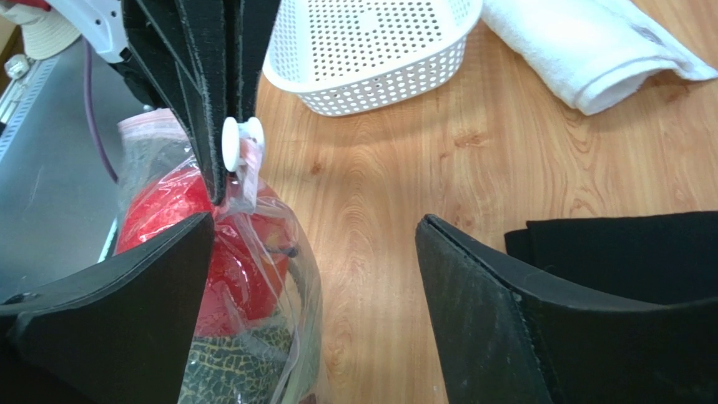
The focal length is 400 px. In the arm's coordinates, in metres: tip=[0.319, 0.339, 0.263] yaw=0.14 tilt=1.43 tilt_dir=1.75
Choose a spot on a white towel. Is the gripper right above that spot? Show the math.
White towel: at (594, 45)
Spot straight below the gripper: (399, 337)
Offset right in the picture ≈ 0.203 m
Offset up in the picture ≈ 0.216 m
Picture right, in the arm's axes = (cos(yaw), sin(yaw)) = (cos(0.14), sin(0.14)) = (0.990, 0.140)
Picture up, in the arm's axes = (-sin(yaw), cos(yaw)) = (-0.140, 0.990)
Move = offset right * picture right + offset up * picture up = 0.203 * (0.990, 0.140) + 0.216 * (-0.140, 0.990) = (0.171, 0.242) m
New position = tip + move = (0.319, 0.339) + (0.171, 0.242) = (0.490, 0.581) m
Length of the move = sqrt(0.171^2 + 0.242^2) = 0.296 m
Lined up (within 0.02 m)? 0.296 >= 0.02, so no
